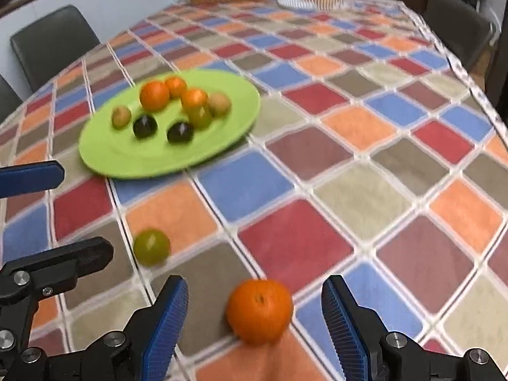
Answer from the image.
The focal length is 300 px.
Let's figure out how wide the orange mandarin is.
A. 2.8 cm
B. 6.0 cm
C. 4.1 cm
C. 4.1 cm
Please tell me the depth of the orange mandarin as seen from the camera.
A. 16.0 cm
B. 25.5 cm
A. 16.0 cm
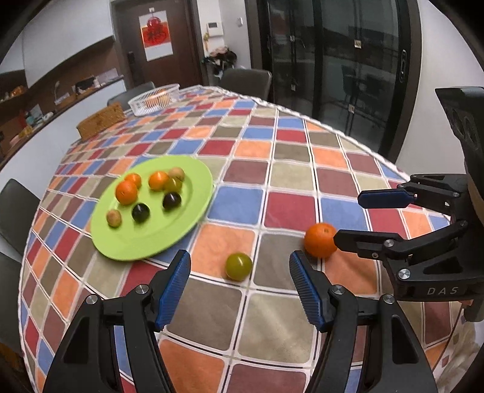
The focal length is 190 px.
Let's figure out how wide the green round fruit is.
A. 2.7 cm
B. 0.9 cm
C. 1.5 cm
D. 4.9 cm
A. 2.7 cm
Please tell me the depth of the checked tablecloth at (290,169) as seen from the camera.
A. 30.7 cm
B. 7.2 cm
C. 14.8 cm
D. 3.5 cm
A. 30.7 cm
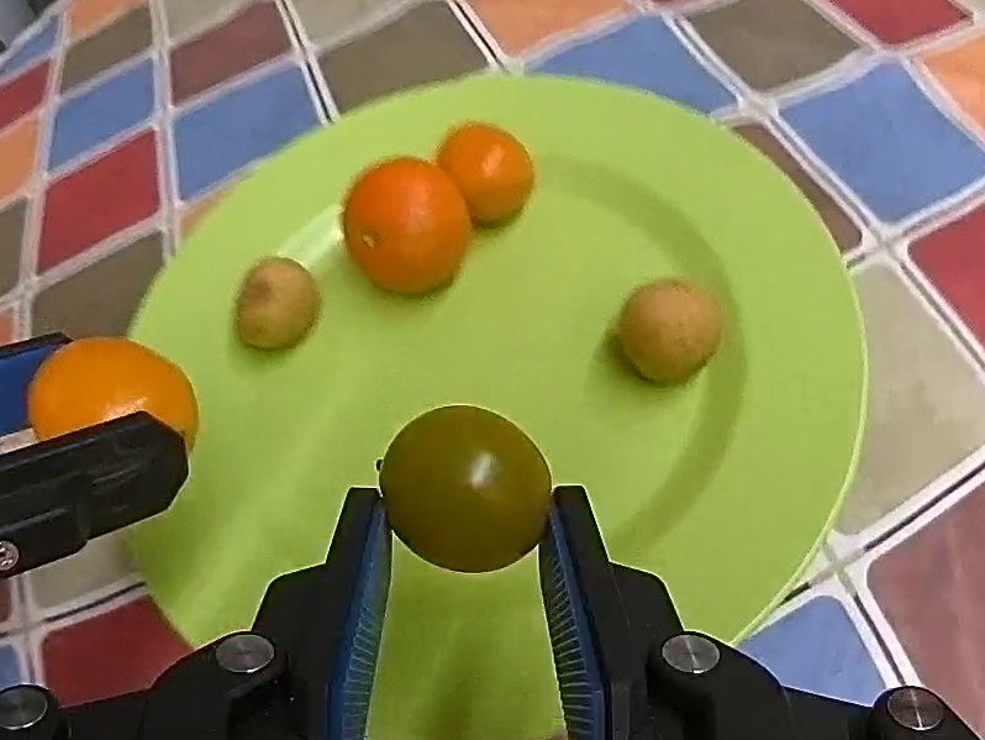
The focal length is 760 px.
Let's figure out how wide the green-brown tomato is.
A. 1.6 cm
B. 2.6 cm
B. 2.6 cm
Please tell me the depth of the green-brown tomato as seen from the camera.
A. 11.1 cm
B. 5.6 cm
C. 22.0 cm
A. 11.1 cm
